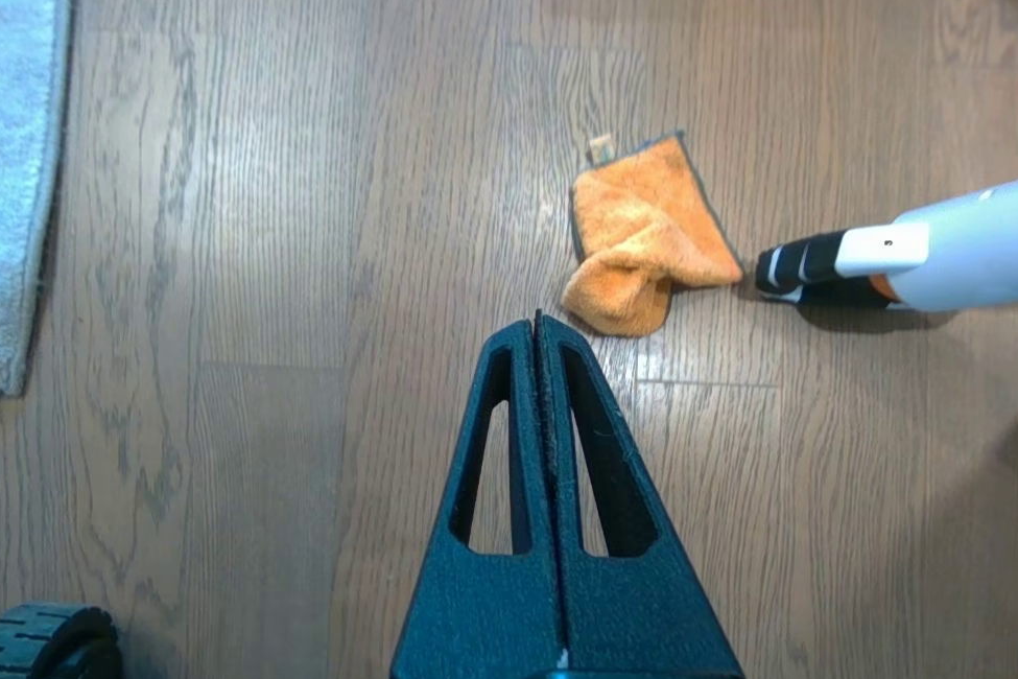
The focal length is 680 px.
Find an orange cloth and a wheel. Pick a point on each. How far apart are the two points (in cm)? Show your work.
Orange cloth: pixel (650, 236), depth ≈ 51.4 cm
Wheel: pixel (47, 644), depth ≈ 46.2 cm
Gap in the image plane ≈ 52.0 cm
Depth gap = 51.4 - 46.2 = 5.2 cm
Distance = sqrt(gap in the image plane^2 + depth gap^2) = sqrt(52.0^2 + 5.2^2) = 52.3 cm
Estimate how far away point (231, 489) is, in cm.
56.9
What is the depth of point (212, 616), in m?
0.56
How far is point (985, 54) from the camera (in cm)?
59.3
